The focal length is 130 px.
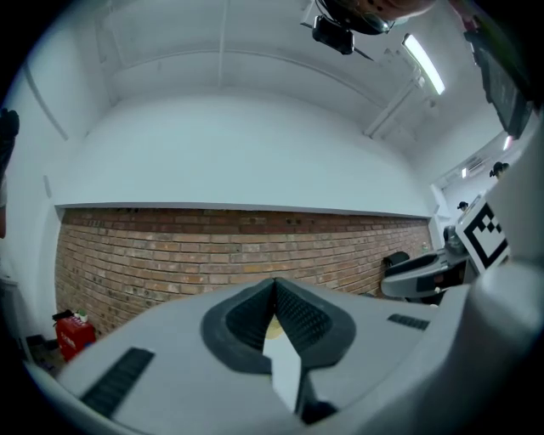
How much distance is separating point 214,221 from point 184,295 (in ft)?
1.52

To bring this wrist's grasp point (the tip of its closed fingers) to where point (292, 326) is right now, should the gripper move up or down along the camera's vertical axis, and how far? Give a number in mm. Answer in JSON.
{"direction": "down", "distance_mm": 29}

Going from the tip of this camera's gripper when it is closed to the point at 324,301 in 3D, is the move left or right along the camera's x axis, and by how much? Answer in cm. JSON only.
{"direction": "right", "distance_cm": 2.4}

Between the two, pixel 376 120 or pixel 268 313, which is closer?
pixel 268 313

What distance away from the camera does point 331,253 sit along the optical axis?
0.85 metres

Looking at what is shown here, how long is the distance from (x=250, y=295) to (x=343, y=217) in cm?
110.8

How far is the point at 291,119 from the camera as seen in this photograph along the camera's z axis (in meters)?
1.08

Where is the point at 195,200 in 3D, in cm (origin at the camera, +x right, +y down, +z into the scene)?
(-40.3, -8.3, 61.4)

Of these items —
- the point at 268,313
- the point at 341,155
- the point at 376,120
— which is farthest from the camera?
the point at 376,120

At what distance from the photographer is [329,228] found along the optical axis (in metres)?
0.93

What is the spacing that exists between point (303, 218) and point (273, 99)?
4.603 ft

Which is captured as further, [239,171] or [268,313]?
[239,171]

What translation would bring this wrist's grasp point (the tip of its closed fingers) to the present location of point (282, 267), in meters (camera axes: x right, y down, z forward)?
(0.053, 0.255, 0.638)

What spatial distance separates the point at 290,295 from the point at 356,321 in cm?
4.8

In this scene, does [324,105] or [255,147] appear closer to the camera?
[255,147]

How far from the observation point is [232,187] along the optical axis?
689 millimetres

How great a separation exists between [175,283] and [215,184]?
605 mm

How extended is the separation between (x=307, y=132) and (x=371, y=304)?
1.32 metres

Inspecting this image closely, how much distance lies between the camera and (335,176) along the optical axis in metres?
0.93

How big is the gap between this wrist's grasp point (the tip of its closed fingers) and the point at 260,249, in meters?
0.67

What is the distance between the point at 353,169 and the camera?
1.04m

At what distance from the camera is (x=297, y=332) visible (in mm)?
72

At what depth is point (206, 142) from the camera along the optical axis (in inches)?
29.67

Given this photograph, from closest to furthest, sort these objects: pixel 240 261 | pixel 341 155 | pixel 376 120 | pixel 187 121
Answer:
pixel 240 261, pixel 187 121, pixel 341 155, pixel 376 120

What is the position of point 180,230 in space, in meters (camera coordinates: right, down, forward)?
(-0.556, 0.085, 0.678)

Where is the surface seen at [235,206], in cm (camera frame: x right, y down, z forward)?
(-20.4, -5.9, 69.5)

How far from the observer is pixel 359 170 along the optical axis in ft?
3.50
